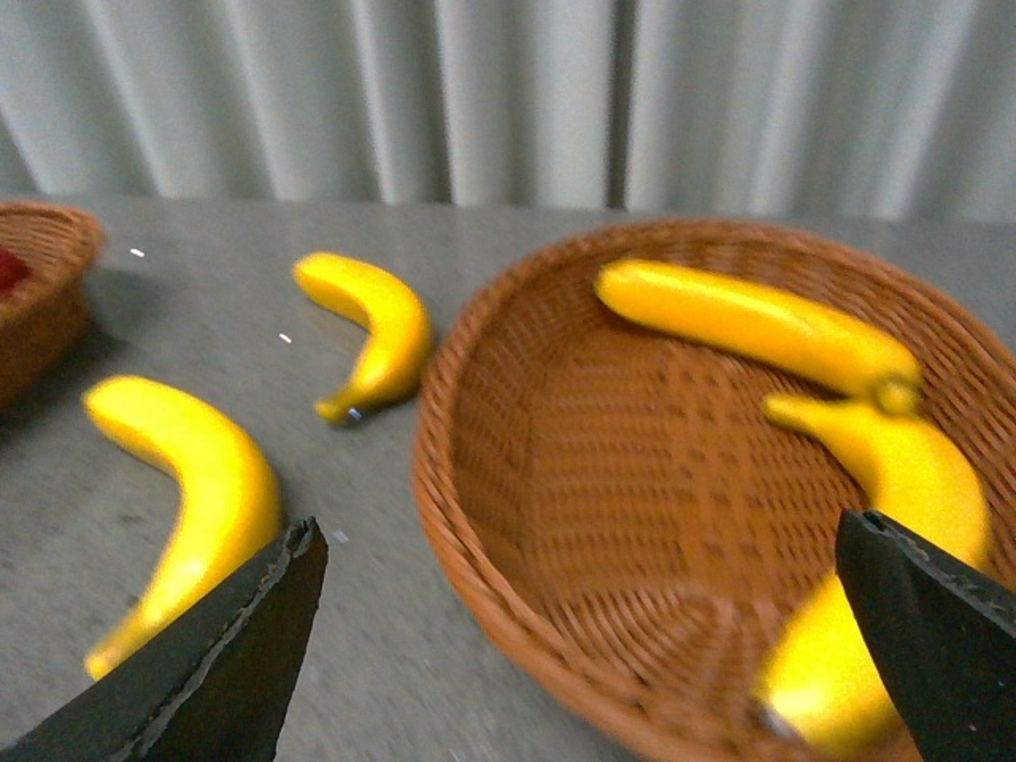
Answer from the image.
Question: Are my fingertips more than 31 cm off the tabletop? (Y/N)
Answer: N

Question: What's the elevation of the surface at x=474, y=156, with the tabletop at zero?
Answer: ~4.4 cm

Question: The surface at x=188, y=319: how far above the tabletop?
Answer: ~0.0 cm

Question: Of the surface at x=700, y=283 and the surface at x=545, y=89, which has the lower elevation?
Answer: The surface at x=700, y=283

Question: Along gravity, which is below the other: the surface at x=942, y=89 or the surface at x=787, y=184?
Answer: The surface at x=787, y=184

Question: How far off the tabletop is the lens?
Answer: ~23.0 cm

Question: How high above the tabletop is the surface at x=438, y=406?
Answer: ~6.5 cm

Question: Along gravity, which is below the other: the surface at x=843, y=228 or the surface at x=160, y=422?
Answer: The surface at x=843, y=228

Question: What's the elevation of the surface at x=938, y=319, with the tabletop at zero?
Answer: ~6.3 cm

